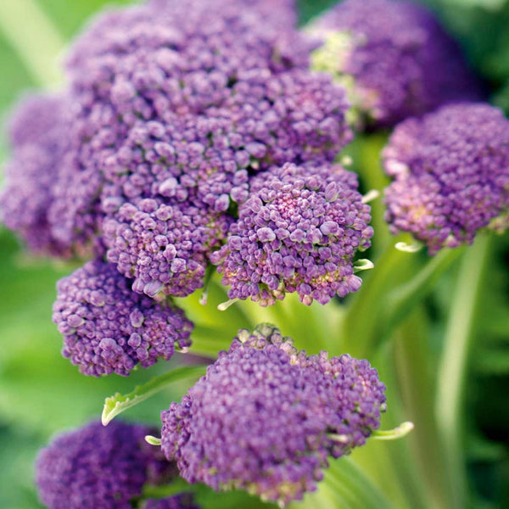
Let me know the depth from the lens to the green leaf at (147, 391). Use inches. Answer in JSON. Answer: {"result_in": 7.6}
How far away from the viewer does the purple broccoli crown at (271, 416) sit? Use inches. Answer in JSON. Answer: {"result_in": 6.5}
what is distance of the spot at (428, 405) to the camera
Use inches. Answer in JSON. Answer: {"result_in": 9.7}
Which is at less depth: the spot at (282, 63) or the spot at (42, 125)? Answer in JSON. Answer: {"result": "spot at (282, 63)"}
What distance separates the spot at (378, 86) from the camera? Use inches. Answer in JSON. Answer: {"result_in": 9.6}
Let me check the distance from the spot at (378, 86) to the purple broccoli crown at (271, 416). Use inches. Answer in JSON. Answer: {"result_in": 4.4}
